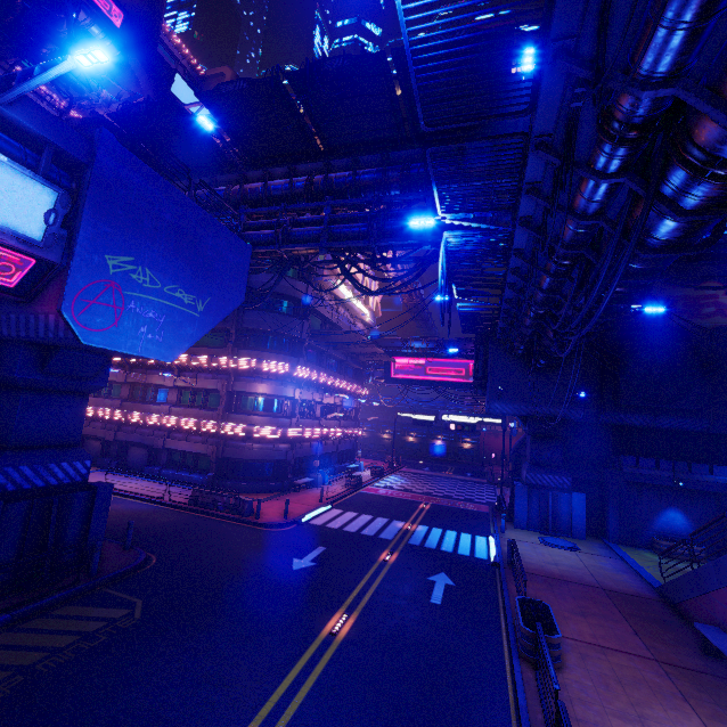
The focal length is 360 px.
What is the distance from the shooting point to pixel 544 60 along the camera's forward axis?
6133mm

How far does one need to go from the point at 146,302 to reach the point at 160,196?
366 cm

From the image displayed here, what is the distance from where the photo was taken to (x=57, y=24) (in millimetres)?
16111

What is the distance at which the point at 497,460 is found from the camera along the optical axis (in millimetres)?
63561

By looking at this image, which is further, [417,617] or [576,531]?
[576,531]

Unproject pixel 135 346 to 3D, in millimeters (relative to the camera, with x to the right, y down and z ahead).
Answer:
(-7352, -531, 11734)

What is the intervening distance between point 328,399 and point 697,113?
31234mm

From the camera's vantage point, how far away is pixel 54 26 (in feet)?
53.2

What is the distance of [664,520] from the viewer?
21.2 m

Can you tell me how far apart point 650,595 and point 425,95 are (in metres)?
22.4

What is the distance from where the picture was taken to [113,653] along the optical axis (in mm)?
8929

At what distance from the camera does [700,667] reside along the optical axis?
10413 mm

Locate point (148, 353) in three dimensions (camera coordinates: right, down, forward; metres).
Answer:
(-7.20, -0.32, 12.23)

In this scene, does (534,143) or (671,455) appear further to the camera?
(671,455)

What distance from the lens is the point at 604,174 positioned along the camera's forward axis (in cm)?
703

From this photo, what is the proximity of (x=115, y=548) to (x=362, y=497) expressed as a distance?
1762cm

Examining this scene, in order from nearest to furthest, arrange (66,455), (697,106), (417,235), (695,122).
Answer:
1. (697,106)
2. (695,122)
3. (66,455)
4. (417,235)

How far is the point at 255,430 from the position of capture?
25468 millimetres

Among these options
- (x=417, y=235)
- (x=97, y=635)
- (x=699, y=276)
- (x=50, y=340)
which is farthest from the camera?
(x=699, y=276)

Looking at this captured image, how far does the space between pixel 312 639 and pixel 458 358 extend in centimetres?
3830

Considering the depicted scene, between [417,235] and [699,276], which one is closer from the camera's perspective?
[417,235]

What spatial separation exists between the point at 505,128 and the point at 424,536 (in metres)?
20.6

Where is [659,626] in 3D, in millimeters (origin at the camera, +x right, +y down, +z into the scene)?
(10168, 9033, 12538)
